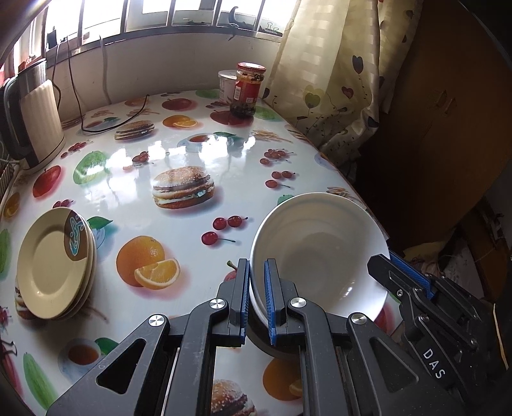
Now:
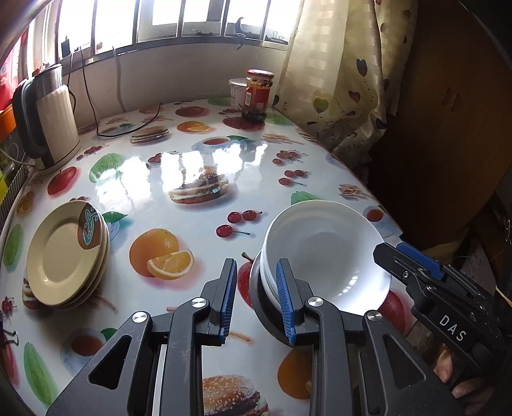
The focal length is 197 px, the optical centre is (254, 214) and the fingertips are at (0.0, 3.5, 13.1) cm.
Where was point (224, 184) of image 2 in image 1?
[210, 186]
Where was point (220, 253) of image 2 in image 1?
[205, 261]
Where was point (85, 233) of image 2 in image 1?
[72, 243]
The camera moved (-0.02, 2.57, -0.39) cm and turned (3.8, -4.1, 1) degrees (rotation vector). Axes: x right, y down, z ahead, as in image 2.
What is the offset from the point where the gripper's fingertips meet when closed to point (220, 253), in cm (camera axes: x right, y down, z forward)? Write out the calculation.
Match in image 1: (205, 261)
Lens distortion: too large to triangulate
Estimated depth ≈ 22.3 cm
Right of the camera ≈ -4.0 cm
Down from the camera ≈ 4.5 cm
Offset = (right, down, depth) - fingertips = (-4.0, 4.5, 22.3) - (0.0, 3.5, 13.1) = (-4.0, 1.0, 9.2) cm
Would the fingertips close on that exact spot? no
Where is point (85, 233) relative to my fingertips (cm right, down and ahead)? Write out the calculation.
Match in image 1: (72, 243)
Lens distortion: too large to triangulate
Estimated depth ≈ 17.4 cm
Right of the camera ≈ -20.7 cm
Down from the camera ≈ 2.3 cm
Offset = (right, down, depth) - fingertips = (-20.7, 2.3, 17.4) - (0.0, 3.5, 13.1) = (-20.7, -1.2, 4.3) cm
Would the fingertips close on that exact spot? no
